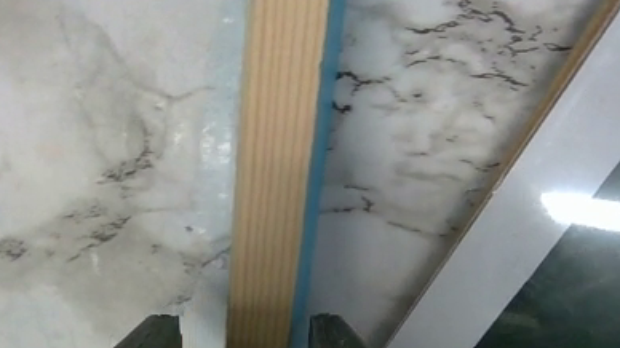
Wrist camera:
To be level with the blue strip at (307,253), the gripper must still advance 1.1 cm.
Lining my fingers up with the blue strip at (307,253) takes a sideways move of 1.5 cm right.
